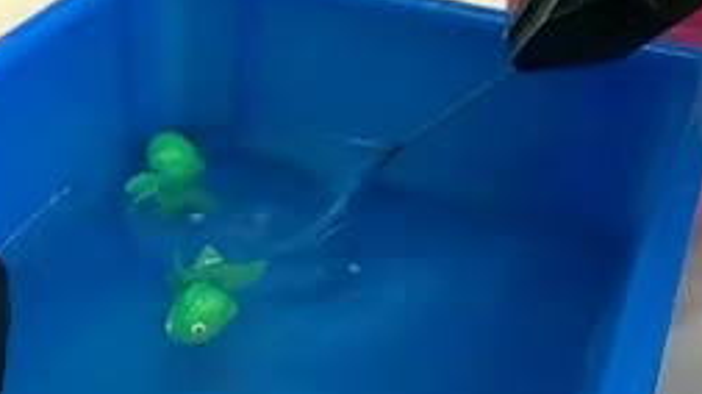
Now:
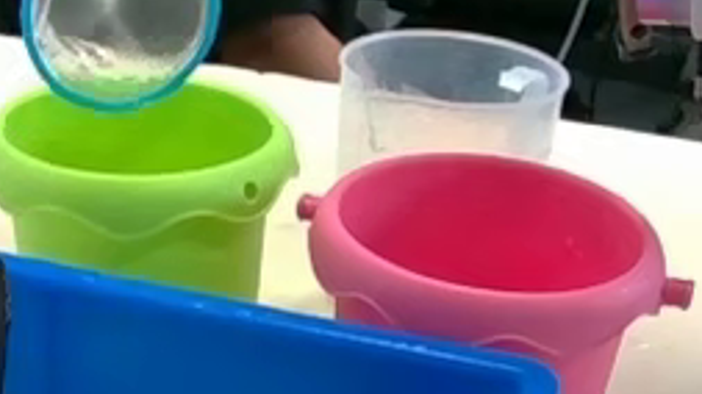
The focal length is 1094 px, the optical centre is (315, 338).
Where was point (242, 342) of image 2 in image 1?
[426, 31]
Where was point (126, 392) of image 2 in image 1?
[309, 84]
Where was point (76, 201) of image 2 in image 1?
out of view
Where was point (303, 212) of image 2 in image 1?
out of view
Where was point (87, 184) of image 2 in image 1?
out of view
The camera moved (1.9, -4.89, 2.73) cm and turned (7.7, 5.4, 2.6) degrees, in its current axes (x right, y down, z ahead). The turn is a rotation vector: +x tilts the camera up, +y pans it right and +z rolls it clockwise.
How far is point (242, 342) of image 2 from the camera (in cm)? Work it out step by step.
In image 1: (426, 31)
Lens distortion: small
Corrected for the turn = (426, 31) rotated by (-7.7, -5.4, -2.6) degrees = (310, 184)
Shift in y = 184 - 342 = -158 px
Pixels from centre = 184 - 338 = -154 px
Depth = (focal length * move down - pixels from centre * move ahead) / shift = (1094 * (-4.89) - (-154) * 2.73) / (-158) = (-5349.66 - (-420.42)) / (-158) = -4929.24 / (-158) = 31.2 cm
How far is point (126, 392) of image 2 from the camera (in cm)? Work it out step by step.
In image 1: (309, 84)
Lens distortion: small
Corrected for the turn = (309, 84) rotated by (-7.7, -5.4, -2.6) degrees = (199, 237)
Shift in y = 237 - 392 = -155 px
Pixels from centre = 237 - 338 = -101 px
Depth = (focal length * move down - pixels from centre * move ahead) / shift = (1094 * (-4.89) - (-101) * 2.73) / (-155) = (-5349.66 - (-275.73)) / (-155) = -5073.93 / (-155) = 32.7 cm
